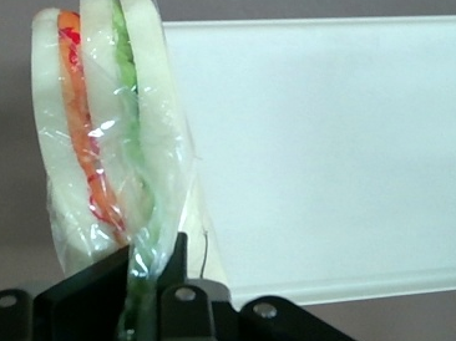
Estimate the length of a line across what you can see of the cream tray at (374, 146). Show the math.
Real size ≈ 27.1 cm
Edges: (349, 19), (355, 299)
Size in pixels = √((355 − 349)² + (299 − 19)²) = 280 px
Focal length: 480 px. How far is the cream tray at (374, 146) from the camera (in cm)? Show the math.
Depth = focal length × real size / size in pixels = 480 × 27.1 / 280 = 46.5 cm
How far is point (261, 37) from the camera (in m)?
0.417
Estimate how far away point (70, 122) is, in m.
0.155
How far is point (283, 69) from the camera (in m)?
0.424
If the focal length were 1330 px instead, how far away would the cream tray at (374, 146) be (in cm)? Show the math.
Depth = focal length × real size / size in pixels = 1330 × 27.1 / 280 = 128.7 cm
